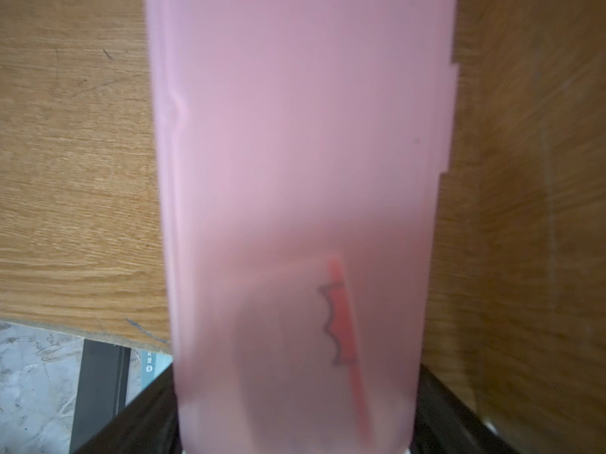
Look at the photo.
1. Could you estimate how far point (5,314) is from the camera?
12.3 cm from the camera.
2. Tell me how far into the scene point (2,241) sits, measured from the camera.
12.9 cm from the camera.
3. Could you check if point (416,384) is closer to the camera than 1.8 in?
nope
